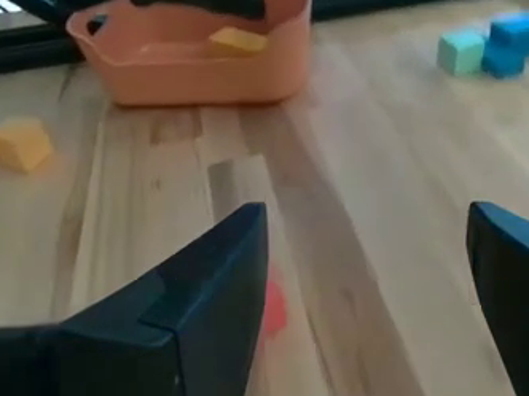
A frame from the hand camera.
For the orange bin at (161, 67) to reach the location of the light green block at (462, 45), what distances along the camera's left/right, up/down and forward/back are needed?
26.0 centimeters to the right, 2.6 centimeters up, 4.5 centimeters forward.
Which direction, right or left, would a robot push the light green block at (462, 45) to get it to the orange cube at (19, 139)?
Left.
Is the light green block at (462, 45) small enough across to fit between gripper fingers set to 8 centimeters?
Yes.
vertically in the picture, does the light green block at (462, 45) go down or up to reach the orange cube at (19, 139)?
Down.
